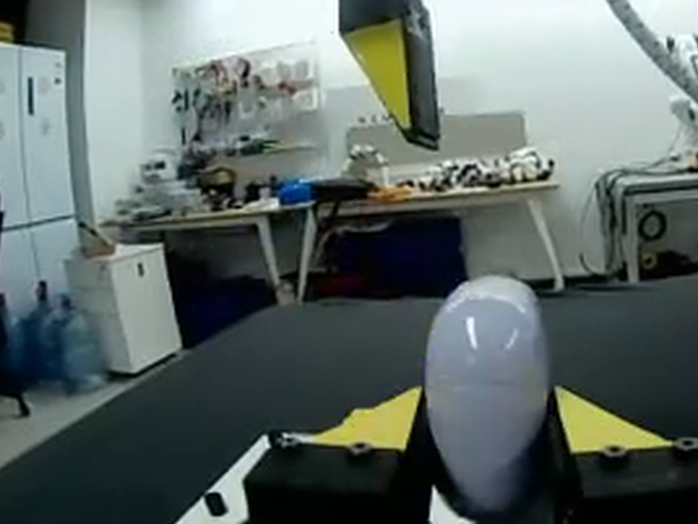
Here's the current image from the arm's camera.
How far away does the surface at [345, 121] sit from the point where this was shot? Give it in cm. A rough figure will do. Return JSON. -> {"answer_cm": 321}
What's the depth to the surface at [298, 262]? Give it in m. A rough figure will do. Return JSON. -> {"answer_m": 3.24}
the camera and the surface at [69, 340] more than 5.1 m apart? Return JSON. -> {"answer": false}
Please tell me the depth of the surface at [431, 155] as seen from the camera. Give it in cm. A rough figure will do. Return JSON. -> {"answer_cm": 301}
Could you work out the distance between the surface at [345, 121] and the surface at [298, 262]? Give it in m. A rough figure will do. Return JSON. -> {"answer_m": 0.87}
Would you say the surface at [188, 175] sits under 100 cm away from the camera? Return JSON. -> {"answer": false}
